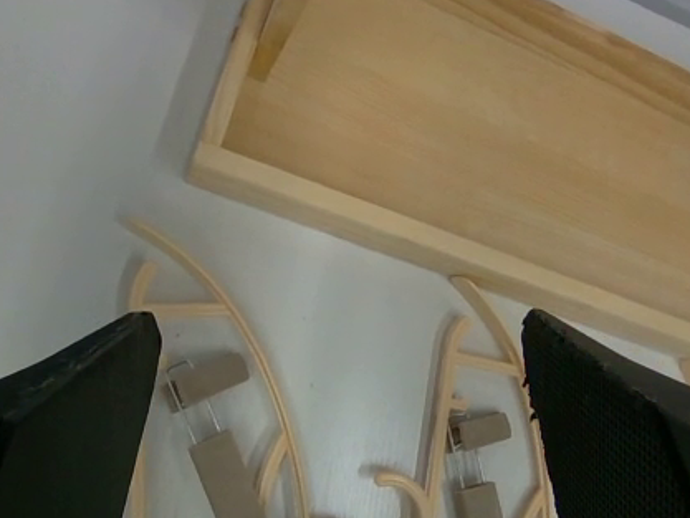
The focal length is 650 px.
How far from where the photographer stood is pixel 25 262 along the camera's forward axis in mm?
408

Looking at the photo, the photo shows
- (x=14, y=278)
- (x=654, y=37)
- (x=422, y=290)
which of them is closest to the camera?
(x=14, y=278)

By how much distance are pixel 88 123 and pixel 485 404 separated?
0.355 m

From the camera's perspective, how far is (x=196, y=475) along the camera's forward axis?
16.58 inches

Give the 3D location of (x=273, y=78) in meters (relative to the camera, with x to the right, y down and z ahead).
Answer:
(-0.054, -0.137, 0.485)

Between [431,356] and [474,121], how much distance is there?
19.8 centimetres

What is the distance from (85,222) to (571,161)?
39.9 cm

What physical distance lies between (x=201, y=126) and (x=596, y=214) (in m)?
0.341

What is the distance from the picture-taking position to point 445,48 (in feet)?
1.774

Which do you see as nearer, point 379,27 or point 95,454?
point 95,454

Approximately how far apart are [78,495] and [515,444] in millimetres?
446

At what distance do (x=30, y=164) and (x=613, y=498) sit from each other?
0.418 meters

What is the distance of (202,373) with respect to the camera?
1.413 feet

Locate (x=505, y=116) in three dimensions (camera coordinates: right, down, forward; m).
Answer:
(0.136, -0.121, 0.548)

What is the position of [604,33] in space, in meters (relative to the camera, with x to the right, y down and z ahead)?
(0.219, -0.190, 0.544)

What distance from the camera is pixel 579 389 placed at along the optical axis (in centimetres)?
11.3

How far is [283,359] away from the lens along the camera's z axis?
454mm

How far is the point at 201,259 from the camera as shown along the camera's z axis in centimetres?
44.7

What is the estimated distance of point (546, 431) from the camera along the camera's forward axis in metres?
0.134

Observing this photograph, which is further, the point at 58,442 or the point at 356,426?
the point at 356,426

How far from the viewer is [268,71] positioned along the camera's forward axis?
0.470m

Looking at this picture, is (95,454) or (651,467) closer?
(651,467)

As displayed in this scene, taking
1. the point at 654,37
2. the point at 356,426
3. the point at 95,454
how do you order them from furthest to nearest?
the point at 654,37, the point at 356,426, the point at 95,454
